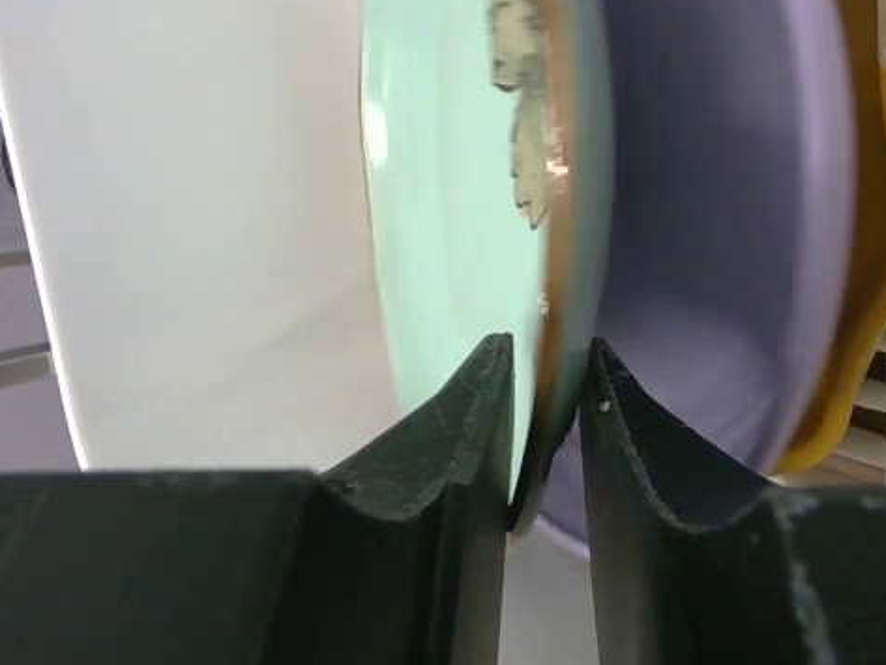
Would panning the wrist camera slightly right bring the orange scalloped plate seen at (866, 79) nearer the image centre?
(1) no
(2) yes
2
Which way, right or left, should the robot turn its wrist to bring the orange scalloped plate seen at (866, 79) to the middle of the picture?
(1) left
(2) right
2
